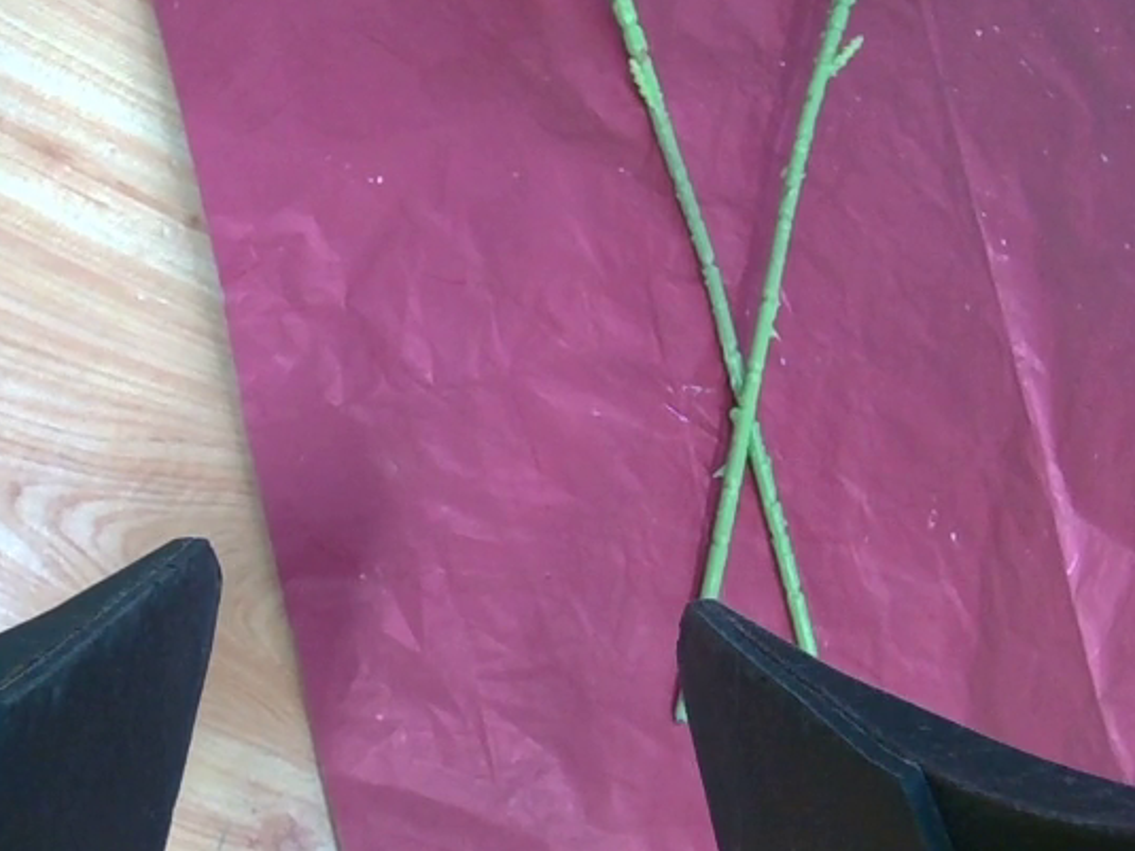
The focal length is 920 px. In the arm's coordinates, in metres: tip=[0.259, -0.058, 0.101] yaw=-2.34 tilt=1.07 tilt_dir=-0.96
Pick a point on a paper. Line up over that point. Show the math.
Paper: at (1042, 406)
Spot straight below the gripper: (322, 624)
Gap right in the picture ≈ 0.254 m
Gap up in the picture ≈ 0.081 m
Picture right, in the arm's axes = (cos(yaw), sin(yaw)) = (cos(-2.34), sin(-2.34)) = (-0.696, -0.718)
Picture up, in the arm's axes = (-sin(yaw), cos(yaw)) = (0.718, -0.696)
Move = gap right × picture right + gap up × picture up = 0.254 × (-0.696, -0.718) + 0.081 × (0.718, -0.696) = (-0.119, -0.239) m
New position = tip + move = (0.259, -0.058) + (-0.119, -0.239) = (0.140, -0.297) m
Distance to move = √((-0.119)² + (-0.239)²) = 0.267 m
Lined up before the move (within 0.02 m)? 0.267 ≥ 0.02, so no
